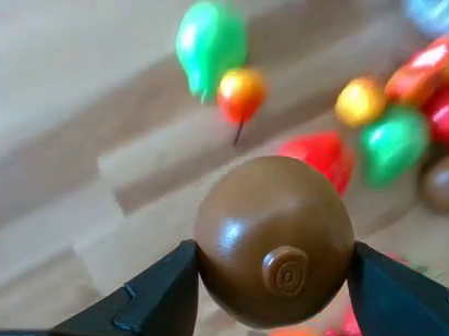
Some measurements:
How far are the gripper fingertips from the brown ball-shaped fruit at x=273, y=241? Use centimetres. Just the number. 2.1
